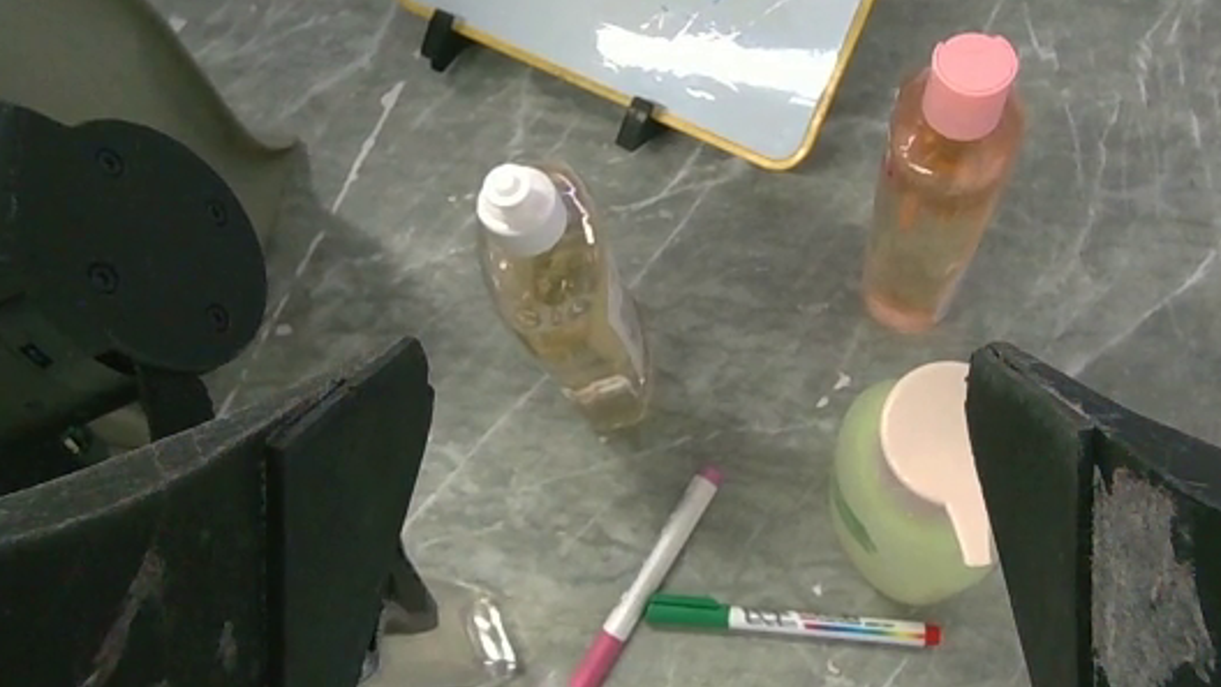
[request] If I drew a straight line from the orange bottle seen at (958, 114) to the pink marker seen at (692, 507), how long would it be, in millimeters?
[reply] 241 mm
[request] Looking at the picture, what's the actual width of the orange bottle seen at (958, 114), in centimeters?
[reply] 4.8 cm
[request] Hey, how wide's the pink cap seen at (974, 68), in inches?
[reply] 1.1 in
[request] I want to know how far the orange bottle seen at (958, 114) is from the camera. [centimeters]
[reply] 33.7 cm
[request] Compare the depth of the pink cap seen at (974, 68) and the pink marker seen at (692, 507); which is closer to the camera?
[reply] The pink cap
